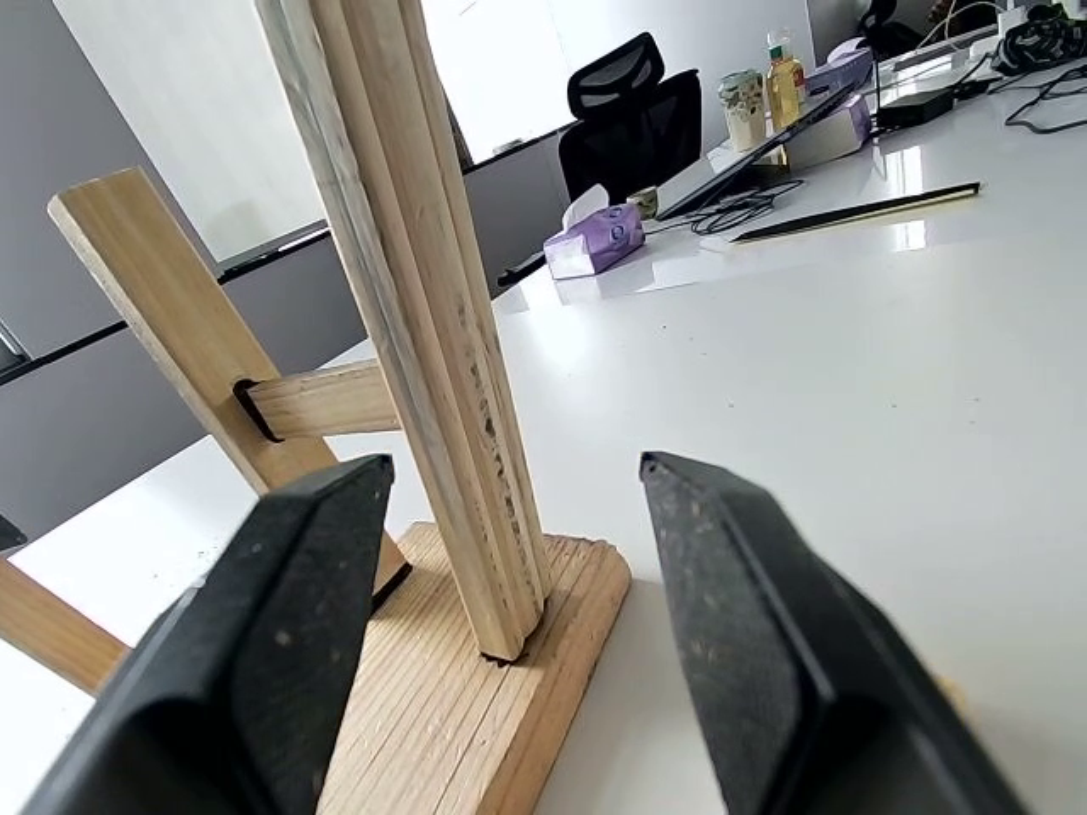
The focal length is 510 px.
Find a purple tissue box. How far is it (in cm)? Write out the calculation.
Location: (598, 241)
Opposite edges: (549, 266), (641, 220)
Size in pixels = √((641 - 549)² + (266 - 220)²) = 103 px
Real size ≈ 14.6 cm
Depth = focal length · real size / size in pixels = 510 · 14.6 / 103 = 72.3 cm
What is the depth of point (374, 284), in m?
0.125
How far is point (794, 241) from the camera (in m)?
0.528
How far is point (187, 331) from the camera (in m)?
0.211
